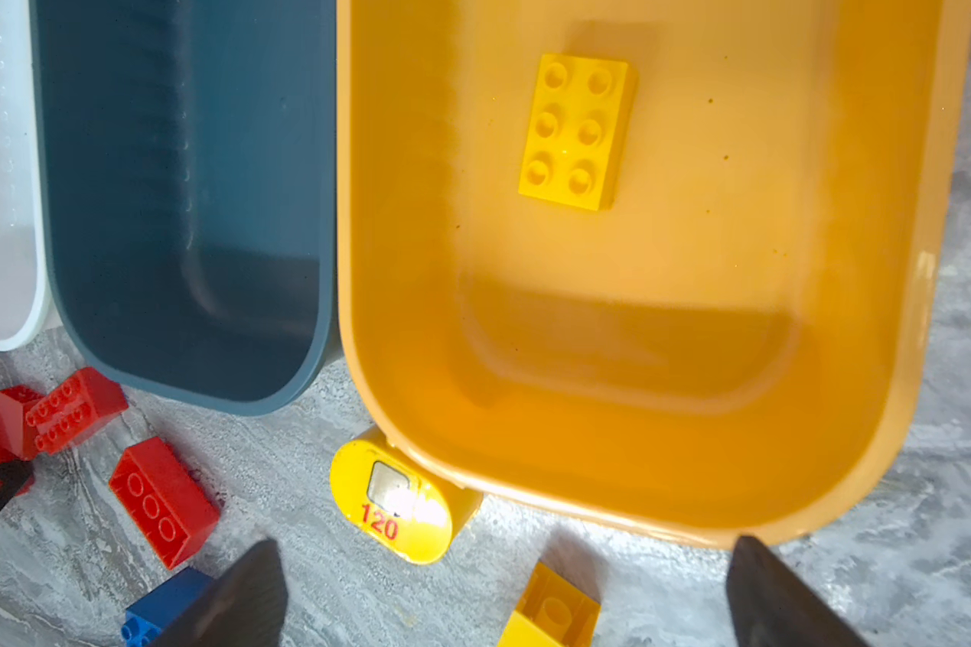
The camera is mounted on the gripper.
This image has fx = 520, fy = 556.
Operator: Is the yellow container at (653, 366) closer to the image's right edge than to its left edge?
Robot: yes
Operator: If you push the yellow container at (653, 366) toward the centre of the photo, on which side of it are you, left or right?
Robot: right
